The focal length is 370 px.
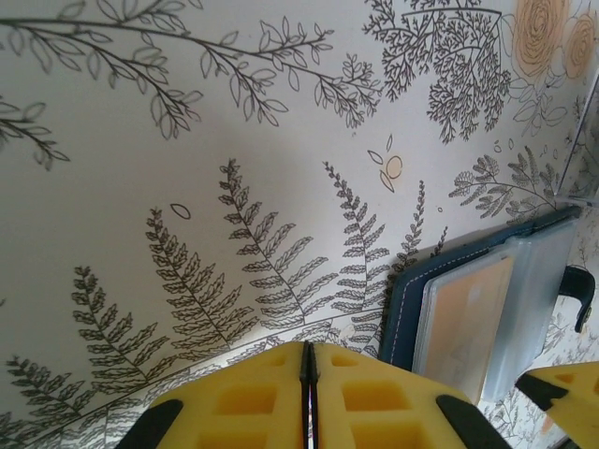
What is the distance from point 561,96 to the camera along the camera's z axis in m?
0.168

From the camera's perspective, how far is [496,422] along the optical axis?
25.2cm

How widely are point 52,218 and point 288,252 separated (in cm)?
5.5

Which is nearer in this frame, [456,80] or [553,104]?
[456,80]

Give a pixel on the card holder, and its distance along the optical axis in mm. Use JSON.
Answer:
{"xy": [404, 309], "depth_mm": 130}

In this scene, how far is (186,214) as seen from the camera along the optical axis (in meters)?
0.082

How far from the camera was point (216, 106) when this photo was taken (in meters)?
0.078

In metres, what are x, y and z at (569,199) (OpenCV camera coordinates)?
(0.157, -0.015, 0.212)

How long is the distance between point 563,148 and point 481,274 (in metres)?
0.093

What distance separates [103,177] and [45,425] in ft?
0.180

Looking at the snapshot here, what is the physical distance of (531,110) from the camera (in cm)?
15.6

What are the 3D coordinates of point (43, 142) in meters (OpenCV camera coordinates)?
(-0.045, -0.014, 0.063)

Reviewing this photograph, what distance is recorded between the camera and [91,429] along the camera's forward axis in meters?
0.083

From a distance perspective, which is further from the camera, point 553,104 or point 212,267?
point 553,104

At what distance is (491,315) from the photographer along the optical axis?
6.57 inches

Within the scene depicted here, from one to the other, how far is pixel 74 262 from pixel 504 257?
0.518 feet

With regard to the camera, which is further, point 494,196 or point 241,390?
point 494,196

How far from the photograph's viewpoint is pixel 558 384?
14.5cm
